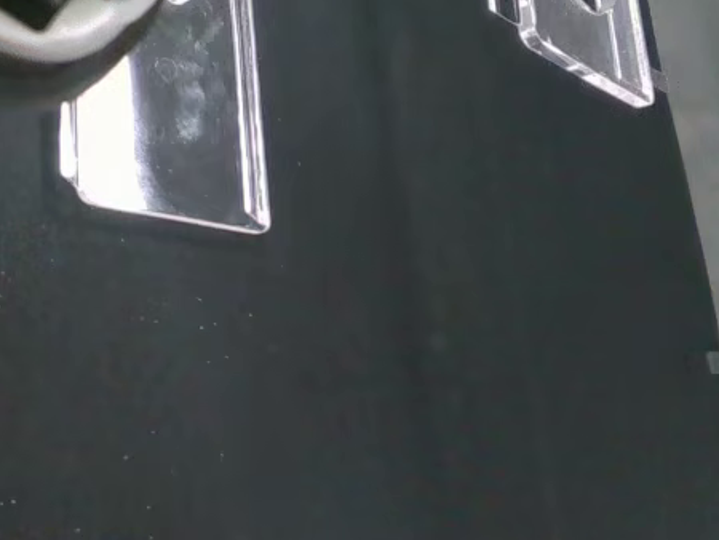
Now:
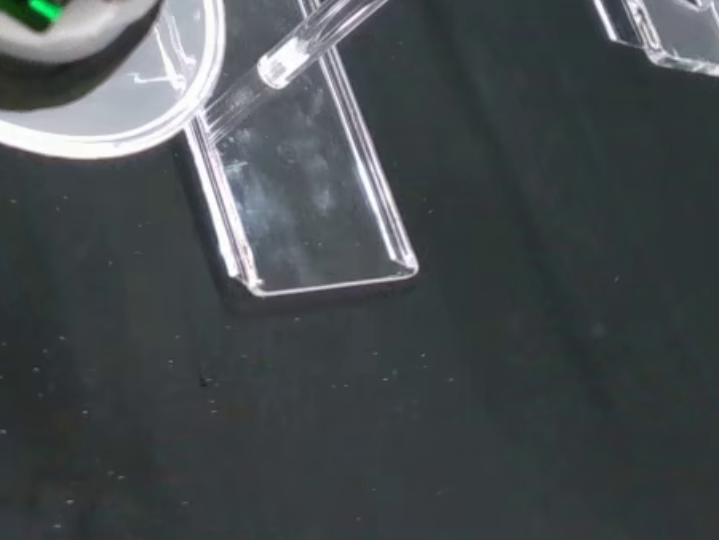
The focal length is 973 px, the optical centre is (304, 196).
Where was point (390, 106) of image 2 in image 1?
[292, 60]
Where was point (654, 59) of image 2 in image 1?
[524, 38]
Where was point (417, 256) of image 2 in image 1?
[272, 215]
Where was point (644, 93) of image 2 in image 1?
[555, 130]
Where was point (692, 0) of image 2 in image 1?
[591, 3]
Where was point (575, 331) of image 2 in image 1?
[416, 335]
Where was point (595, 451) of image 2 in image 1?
[399, 455]
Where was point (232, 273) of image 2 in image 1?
[65, 174]
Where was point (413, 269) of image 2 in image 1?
[264, 226]
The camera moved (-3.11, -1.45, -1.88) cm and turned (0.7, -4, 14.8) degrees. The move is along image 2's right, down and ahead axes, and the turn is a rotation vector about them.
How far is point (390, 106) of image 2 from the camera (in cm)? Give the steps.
In image 1: (292, 60)
Lens distortion: small
Corrected for the turn = (292, 60) rotated by (-0.7, 4, -14.8) degrees = (326, 71)
Shift in x = 326 - 390 = -64 px
Pixels from centre = 326 - 304 = 22 px
Depth = (focal length · move right - pixels from centre · move ahead) / shift = (973 · (-3.11) - 22 · (-1.88)) / (-64) = (-3026.03 - (-41.36)) / (-64) = -2984.67 / (-64) = 46.6 cm
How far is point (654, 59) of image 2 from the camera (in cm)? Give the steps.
In image 1: (524, 38)
Lens distortion: small
Corrected for the turn = (524, 38) rotated by (-0.7, 4, -14.8) degrees = (548, -13)
Shift in x = 548 - 654 = -106 px
Pixels from centre = 548 - 304 = 244 px
Depth = (focal length · move right - pixels from centre · move ahead) / shift = (973 · (-3.11) - 244 · (-1.88)) / (-106) = (-3026.03 - (-458.72)) / (-106) = -2567.31 / (-106) = 24.2 cm
